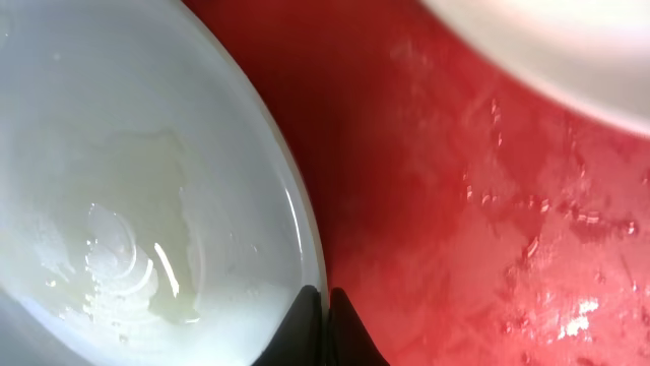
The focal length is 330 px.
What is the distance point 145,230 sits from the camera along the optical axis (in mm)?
112

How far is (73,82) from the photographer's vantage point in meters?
0.10

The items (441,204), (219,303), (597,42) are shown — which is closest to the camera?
(597,42)

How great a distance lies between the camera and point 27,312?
0.461ft

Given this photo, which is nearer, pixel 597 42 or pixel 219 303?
pixel 597 42

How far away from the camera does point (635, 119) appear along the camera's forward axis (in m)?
0.07

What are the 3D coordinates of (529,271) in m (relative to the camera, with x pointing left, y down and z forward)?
(-0.056, 0.024, 0.087)

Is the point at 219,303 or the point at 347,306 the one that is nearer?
the point at 347,306

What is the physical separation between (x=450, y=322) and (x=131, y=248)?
10.9cm

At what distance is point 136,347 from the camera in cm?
13.0

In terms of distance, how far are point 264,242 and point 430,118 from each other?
0.06 metres

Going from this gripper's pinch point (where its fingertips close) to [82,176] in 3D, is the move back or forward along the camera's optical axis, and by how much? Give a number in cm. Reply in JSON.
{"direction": "forward", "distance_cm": 1.8}

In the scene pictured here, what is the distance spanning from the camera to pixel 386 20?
0.08 metres

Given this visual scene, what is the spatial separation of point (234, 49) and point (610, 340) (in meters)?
0.13

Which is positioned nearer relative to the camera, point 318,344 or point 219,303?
point 318,344

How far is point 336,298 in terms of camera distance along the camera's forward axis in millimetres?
83

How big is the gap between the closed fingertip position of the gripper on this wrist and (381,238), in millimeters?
25

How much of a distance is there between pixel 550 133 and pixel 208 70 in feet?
0.29

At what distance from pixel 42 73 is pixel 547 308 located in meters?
0.17

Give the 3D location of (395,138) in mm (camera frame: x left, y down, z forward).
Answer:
(-19, -11, 87)

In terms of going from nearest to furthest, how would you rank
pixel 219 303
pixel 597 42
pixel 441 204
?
pixel 597 42 < pixel 441 204 < pixel 219 303

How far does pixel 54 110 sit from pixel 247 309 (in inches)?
3.64

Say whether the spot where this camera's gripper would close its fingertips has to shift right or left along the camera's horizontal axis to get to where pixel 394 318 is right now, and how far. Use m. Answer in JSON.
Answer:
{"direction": "right", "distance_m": 0.023}

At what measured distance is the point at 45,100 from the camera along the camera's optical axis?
10.8cm

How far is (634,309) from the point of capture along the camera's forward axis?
0.272 ft

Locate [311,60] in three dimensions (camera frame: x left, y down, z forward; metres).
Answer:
(0.003, -0.032, 0.087)

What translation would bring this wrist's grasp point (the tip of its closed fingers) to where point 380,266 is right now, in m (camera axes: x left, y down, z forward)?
(-0.018, -0.009, 0.004)
